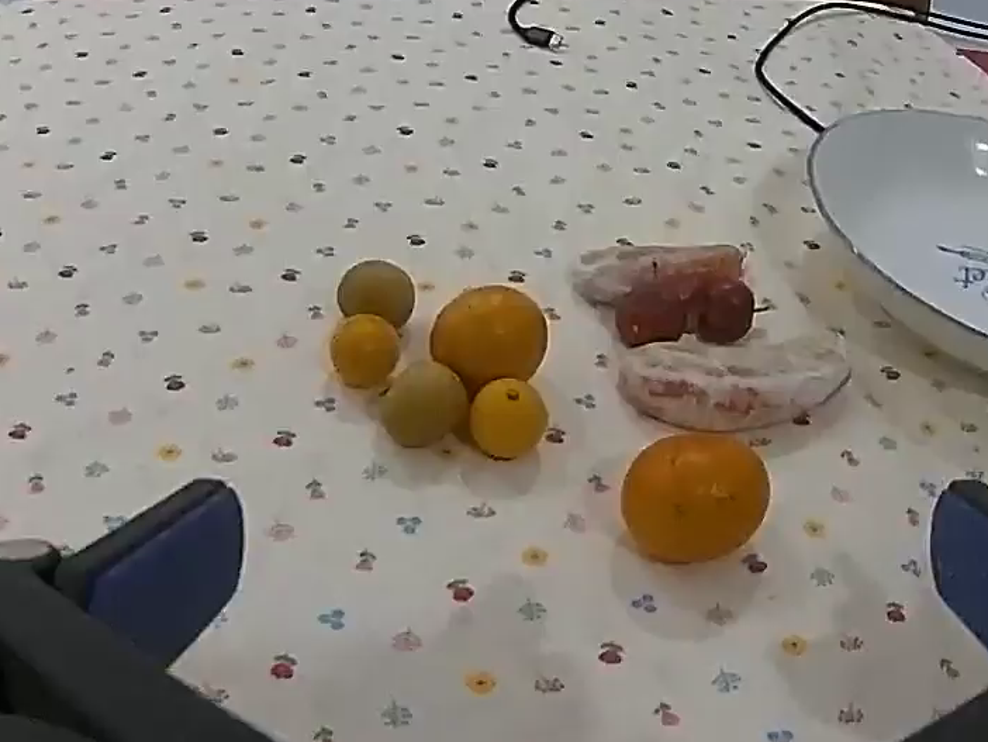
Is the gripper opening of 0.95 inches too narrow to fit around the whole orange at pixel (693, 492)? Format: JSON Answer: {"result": true}
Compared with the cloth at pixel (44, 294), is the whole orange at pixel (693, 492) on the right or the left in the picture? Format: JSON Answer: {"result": "right"}
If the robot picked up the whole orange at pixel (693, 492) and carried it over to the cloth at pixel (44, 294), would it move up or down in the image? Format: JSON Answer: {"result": "up"}
